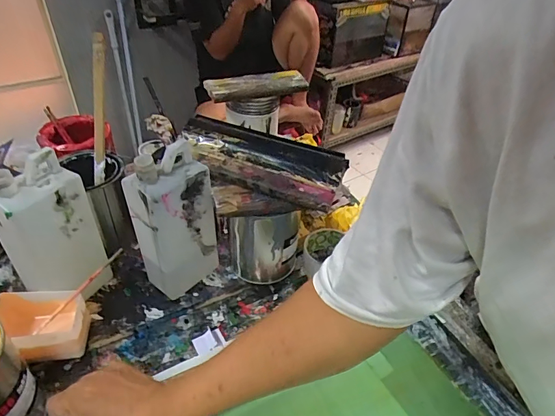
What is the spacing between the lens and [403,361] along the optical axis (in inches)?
20.93

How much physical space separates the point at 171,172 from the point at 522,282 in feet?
1.269

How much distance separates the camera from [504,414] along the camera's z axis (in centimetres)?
47.5

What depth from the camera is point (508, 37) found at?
0.196 m

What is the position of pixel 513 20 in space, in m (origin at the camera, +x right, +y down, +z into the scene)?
(0.118, -0.093, 0.194)

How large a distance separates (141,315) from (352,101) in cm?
231.5

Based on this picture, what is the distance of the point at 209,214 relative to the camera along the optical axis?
1.827 feet

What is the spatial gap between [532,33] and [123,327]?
552 mm

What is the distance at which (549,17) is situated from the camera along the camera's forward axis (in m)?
0.184

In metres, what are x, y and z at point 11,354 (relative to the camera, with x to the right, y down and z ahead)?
(-0.285, 0.157, 0.424)

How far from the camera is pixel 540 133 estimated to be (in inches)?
7.99

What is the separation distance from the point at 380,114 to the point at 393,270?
8.534 feet

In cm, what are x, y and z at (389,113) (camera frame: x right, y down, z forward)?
(78.8, -66.5, 275.6)

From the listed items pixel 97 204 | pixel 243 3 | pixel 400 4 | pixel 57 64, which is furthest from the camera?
pixel 400 4

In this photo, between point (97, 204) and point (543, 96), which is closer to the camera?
point (543, 96)

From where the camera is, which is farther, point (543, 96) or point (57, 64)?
point (57, 64)

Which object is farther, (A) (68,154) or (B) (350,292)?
(A) (68,154)

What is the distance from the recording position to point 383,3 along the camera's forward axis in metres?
2.425

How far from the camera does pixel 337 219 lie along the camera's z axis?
71.4cm

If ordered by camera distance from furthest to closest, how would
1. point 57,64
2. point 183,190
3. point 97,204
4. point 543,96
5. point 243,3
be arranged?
point 57,64
point 243,3
point 97,204
point 183,190
point 543,96

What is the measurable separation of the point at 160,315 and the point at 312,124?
149.6cm

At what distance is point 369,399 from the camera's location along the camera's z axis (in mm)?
492

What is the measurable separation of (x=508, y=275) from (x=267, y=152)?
1.150 ft
